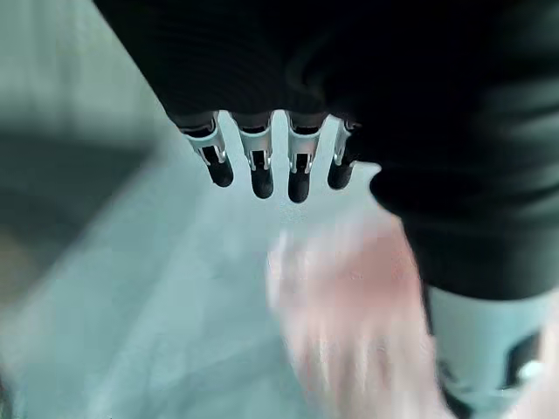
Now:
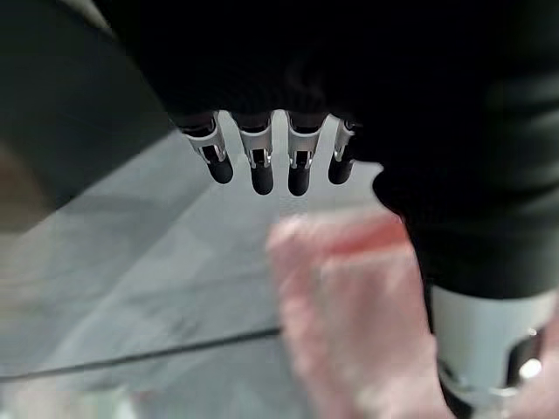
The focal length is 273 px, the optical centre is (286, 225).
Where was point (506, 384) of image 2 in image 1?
on the gripper
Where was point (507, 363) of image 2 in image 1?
on the gripper
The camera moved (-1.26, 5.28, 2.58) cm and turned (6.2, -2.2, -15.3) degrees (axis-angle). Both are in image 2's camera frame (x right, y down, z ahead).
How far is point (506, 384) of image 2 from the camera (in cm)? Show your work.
Same point in image 1: it moves with the camera, so can't triangulate
Estimated depth ≈ 8.5 cm
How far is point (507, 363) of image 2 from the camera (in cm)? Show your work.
Same point in image 1: it moves with the camera, so can't triangulate
Estimated depth ≈ 8.0 cm
